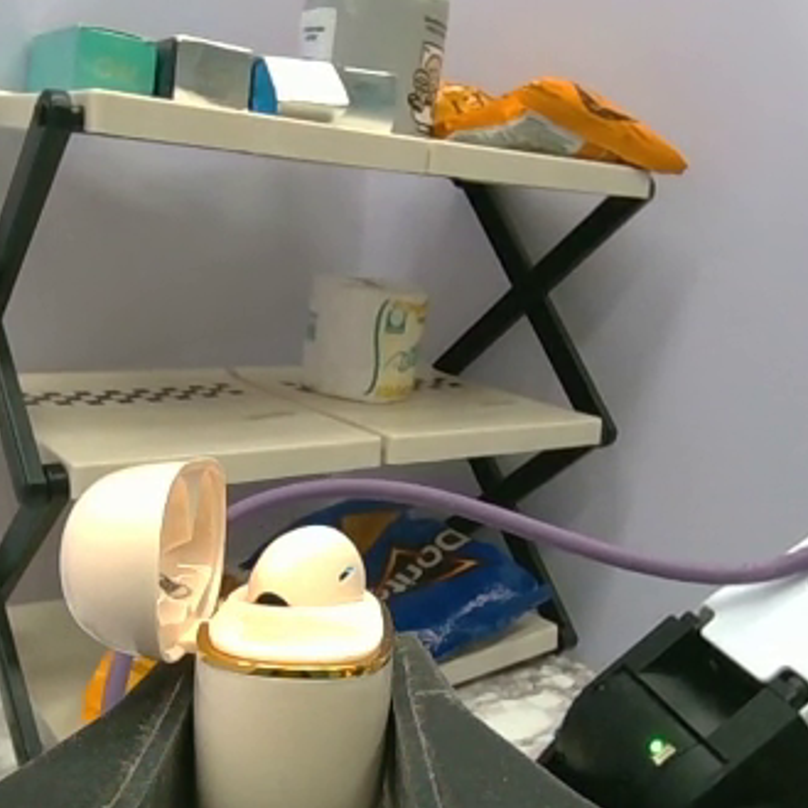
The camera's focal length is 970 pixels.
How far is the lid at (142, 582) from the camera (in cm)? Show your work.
Actual size ~ 2.3 cm
Edge pixels: (142, 467), (142, 654)
Size in pixels = 654 - 467 = 187 px
Depth = focal length * actual size / size in pixels = 970 * 2.3 / 187 = 11.9 cm
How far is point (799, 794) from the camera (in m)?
0.280
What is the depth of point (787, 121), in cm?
76.0
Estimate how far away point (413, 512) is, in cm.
94.7
